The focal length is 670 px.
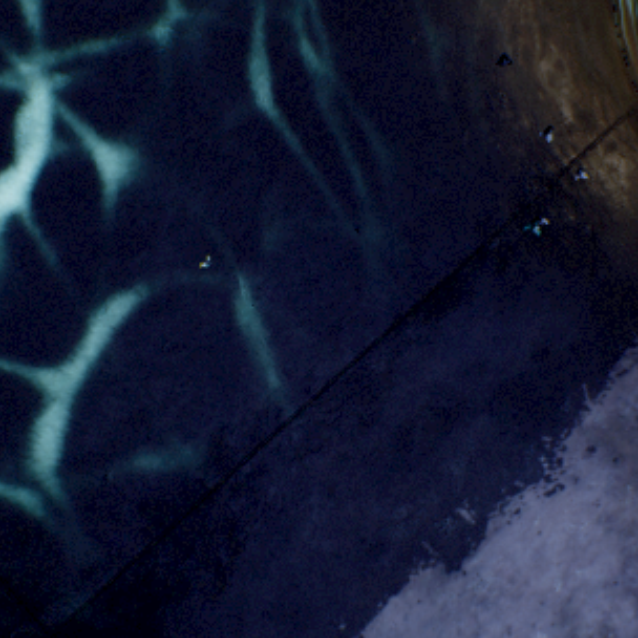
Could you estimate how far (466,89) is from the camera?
3.28 m

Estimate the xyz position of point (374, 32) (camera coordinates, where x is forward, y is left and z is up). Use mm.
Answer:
(2931, -240, 1222)

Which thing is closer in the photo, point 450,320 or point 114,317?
point 114,317

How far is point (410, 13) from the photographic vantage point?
3.01 metres

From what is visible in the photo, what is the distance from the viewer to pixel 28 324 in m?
2.58

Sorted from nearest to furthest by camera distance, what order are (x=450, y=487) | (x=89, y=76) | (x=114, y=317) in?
1. (x=89, y=76)
2. (x=114, y=317)
3. (x=450, y=487)

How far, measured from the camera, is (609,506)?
3.25 m

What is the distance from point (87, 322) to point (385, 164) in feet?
4.89

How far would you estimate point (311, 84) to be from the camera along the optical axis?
2857 mm

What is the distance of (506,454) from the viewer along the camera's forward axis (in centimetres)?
325

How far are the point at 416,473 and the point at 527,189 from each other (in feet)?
5.08

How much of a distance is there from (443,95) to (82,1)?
5.56ft

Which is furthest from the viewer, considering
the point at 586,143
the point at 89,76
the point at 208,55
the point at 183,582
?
the point at 586,143

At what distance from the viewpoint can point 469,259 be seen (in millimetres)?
3328

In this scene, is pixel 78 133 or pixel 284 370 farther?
pixel 284 370

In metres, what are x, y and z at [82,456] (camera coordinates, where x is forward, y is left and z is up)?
(2.80, 0.99, -0.58)

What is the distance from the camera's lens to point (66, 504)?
2.78 m

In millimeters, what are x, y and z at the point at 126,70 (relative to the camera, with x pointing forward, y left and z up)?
(2424, 681, 878)

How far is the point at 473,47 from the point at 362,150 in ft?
2.58

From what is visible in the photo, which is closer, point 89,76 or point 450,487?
point 89,76

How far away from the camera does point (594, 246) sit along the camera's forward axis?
3540mm

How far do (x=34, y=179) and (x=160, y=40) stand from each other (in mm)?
668

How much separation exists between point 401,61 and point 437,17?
0.90ft
